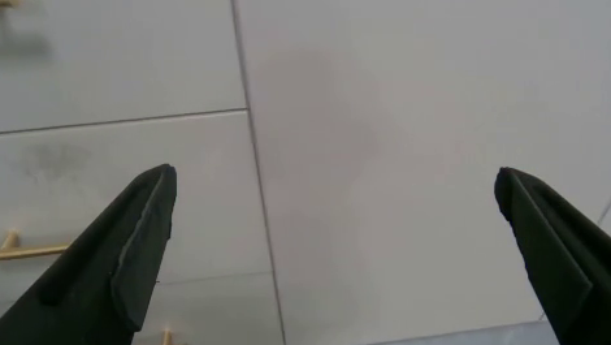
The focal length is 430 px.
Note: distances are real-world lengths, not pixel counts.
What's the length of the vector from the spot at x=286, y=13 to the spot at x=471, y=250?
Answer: 40.1 cm
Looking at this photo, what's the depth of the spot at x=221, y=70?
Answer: 33.4 cm
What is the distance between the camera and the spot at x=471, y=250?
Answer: 55.6 cm
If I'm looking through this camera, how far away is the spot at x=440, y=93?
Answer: 37.5 cm
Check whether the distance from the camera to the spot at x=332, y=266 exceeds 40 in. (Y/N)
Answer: N
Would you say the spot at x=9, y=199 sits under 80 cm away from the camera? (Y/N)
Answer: Y
